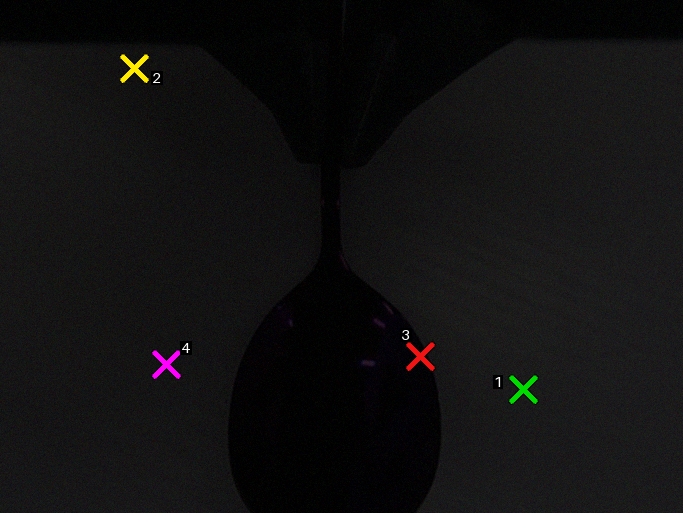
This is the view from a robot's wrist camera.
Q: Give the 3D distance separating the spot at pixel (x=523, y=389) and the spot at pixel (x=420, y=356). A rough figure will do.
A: 1 in
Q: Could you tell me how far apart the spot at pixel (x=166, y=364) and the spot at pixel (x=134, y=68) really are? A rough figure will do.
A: 3 in
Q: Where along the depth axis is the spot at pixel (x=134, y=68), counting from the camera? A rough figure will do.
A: 6 in
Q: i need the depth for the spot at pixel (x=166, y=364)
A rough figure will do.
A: 5 in
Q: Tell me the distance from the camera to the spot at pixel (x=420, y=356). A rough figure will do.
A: 5 in
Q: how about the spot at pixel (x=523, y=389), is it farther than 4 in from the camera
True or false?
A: True
